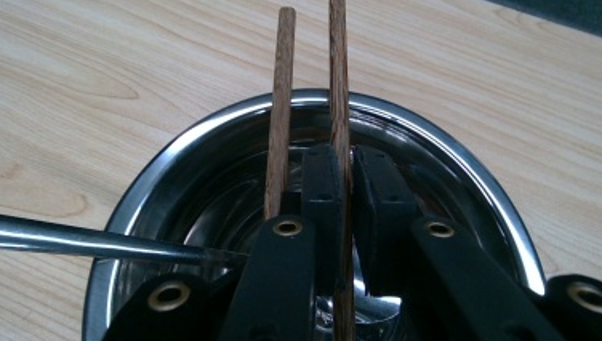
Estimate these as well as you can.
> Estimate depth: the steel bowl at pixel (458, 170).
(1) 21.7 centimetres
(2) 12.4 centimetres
(2)
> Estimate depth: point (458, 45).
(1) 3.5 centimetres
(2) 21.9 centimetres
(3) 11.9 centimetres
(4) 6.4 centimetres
(2)
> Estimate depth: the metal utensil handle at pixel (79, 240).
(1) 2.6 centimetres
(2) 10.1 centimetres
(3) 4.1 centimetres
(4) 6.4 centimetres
(2)
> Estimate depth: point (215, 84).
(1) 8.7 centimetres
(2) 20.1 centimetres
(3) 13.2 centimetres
(2)
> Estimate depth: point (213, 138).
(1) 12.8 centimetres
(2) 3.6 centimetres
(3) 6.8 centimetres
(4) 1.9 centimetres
(1)
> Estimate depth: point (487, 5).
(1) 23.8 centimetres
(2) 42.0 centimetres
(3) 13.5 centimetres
(1)
